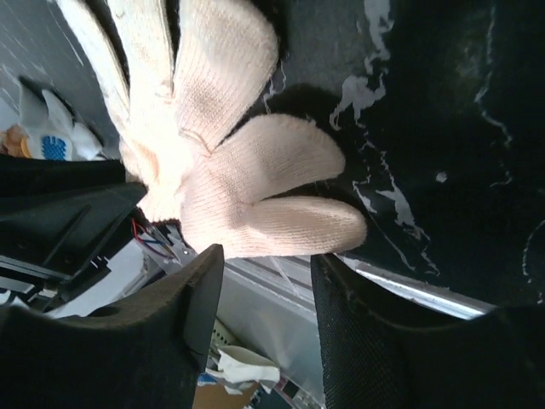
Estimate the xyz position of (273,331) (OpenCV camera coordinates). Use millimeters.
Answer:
(1, 146, 394)

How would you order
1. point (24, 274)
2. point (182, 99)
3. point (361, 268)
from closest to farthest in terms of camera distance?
1. point (182, 99)
2. point (361, 268)
3. point (24, 274)

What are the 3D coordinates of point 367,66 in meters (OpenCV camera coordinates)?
(0.022, -0.033, 0.077)

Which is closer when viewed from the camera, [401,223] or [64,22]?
[401,223]

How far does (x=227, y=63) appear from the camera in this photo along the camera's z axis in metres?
0.102

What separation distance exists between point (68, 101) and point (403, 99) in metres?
0.290

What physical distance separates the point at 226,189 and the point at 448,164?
0.298 feet

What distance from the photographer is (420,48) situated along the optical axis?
67 millimetres

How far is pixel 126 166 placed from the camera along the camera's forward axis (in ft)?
0.731

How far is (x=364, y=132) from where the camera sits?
0.301 ft

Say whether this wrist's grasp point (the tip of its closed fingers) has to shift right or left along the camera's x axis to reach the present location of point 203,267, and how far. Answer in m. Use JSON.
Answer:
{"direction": "left", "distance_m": 0.020}

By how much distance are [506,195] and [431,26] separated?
0.042 m

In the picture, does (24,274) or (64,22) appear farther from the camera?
(24,274)

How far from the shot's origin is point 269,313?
1.098 feet

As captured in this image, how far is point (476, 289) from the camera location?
10.8 centimetres

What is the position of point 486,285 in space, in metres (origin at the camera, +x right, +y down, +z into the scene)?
(0.067, 0.024, 0.103)

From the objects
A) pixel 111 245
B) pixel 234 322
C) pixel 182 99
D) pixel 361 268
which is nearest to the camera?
pixel 182 99

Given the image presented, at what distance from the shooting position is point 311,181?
11.9cm

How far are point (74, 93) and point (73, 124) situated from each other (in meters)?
0.085

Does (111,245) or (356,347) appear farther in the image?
(111,245)

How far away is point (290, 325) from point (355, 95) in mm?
263

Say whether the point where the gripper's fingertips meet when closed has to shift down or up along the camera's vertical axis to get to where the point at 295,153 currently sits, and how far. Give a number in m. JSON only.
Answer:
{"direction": "up", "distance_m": 0.038}

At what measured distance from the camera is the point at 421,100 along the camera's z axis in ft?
0.243

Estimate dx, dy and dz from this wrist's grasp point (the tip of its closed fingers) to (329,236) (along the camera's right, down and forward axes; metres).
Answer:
(0.023, -0.009, -0.025)

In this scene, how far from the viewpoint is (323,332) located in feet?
0.394

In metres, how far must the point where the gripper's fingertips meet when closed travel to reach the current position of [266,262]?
0.087

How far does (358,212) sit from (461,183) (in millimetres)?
40
